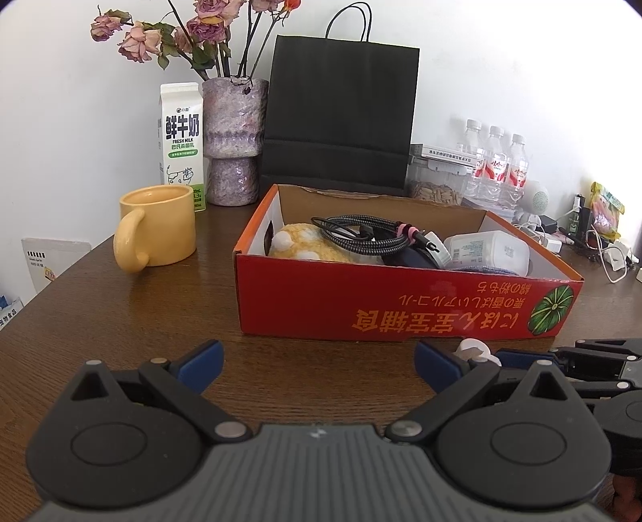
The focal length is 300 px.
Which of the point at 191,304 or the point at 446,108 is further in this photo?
the point at 446,108

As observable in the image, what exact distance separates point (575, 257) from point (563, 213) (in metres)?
0.200

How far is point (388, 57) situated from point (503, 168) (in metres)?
0.343

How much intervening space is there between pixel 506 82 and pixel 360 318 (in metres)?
0.668

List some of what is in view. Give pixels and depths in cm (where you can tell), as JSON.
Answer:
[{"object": "coiled black cable", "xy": [361, 237]}, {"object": "milk carton", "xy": [183, 145], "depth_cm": 42.9}, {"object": "yellow plush", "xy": [304, 245], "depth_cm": 26.5}, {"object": "red cardboard box", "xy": [401, 304], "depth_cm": 21.2}, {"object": "black paper bag", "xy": [341, 117], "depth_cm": 45.9}, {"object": "yellow mug", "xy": [159, 226], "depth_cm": 29.0}]

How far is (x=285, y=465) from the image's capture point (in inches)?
1.87

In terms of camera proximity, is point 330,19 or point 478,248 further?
point 330,19

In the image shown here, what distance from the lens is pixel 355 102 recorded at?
1.468ft

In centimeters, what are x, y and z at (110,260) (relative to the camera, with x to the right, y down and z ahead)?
(-26.5, -0.9, 31.4)

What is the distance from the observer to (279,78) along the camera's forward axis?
1.419ft

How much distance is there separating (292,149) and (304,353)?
38.1 cm

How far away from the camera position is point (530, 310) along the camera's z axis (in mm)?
221

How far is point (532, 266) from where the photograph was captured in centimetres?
29.5

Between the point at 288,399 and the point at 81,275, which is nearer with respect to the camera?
the point at 288,399

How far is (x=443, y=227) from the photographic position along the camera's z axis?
421 mm

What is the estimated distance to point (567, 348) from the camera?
0.470ft

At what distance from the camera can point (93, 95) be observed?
499mm

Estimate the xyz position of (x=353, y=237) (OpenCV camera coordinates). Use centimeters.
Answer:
(3.0, -2.7, 25.9)
